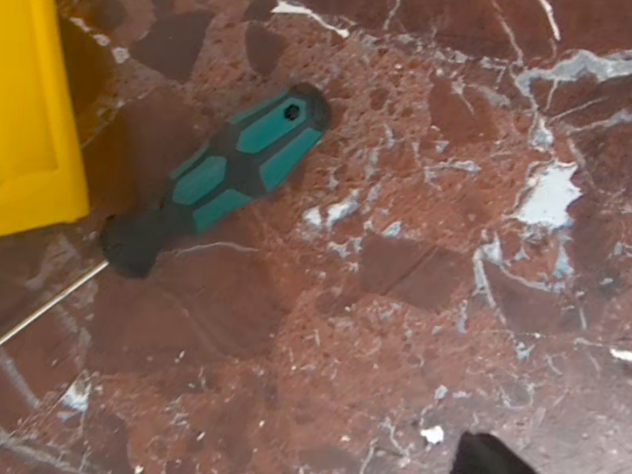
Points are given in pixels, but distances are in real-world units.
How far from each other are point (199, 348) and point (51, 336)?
58 mm

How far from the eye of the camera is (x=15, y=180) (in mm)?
160

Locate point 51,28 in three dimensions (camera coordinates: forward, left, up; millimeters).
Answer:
(171, 87, 64)

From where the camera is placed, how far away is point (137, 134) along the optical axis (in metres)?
0.20

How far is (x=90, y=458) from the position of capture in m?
0.22

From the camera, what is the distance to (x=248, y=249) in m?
0.21

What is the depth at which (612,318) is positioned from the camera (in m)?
0.20

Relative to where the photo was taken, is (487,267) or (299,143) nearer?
(299,143)

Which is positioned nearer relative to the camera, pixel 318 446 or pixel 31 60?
pixel 31 60

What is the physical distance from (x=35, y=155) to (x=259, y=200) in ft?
0.25

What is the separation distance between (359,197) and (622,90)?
83 millimetres

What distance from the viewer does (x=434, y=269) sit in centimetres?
20.5

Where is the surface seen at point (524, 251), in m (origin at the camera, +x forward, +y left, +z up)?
(0.203, -0.062, -0.002)

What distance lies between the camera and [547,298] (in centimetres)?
20.4

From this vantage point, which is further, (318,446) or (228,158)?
(318,446)

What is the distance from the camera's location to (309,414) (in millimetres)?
212

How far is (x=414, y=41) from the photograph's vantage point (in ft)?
0.65

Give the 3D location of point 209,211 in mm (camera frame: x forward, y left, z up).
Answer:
(185, 35, 8)

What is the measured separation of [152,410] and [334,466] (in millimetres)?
65

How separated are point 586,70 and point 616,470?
113 millimetres

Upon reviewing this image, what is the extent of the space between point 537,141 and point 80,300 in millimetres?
165
